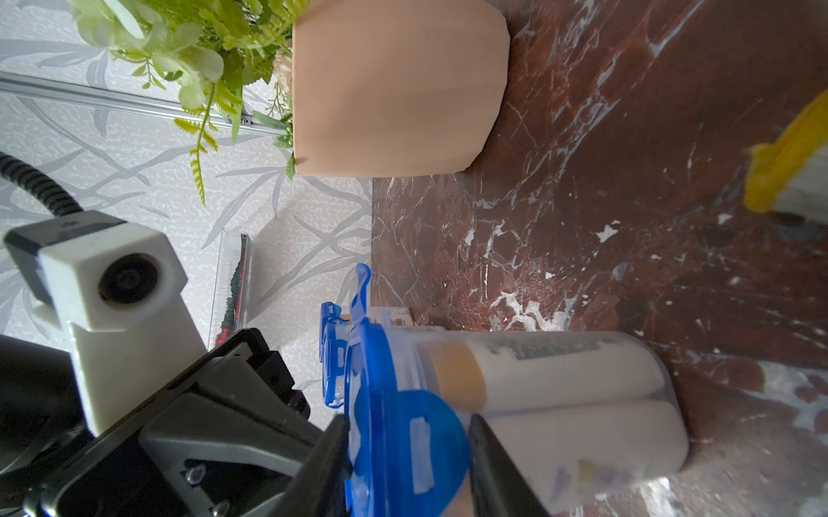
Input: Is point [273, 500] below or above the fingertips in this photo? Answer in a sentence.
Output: In the photo, point [273, 500] is below the fingertips.
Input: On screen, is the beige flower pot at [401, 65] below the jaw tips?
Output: No.
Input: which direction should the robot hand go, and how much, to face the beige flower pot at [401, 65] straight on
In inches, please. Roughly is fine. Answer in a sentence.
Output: For a straight-on approach to the beige flower pot, shift the end effector 0 inches to the left and 4 inches up.
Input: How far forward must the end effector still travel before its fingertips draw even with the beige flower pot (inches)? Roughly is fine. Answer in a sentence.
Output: The fingertips would draw even with the beige flower pot after a forward move of 8 inches.
